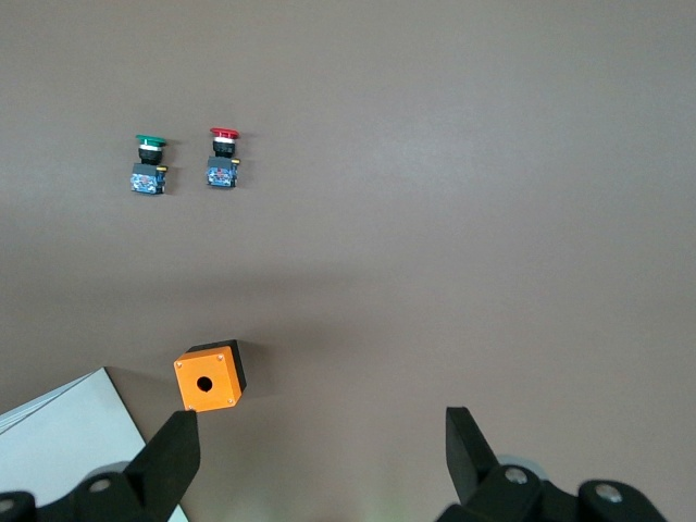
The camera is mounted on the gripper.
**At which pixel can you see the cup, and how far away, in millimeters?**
Not visible.

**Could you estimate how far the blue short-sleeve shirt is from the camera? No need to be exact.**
Not found.

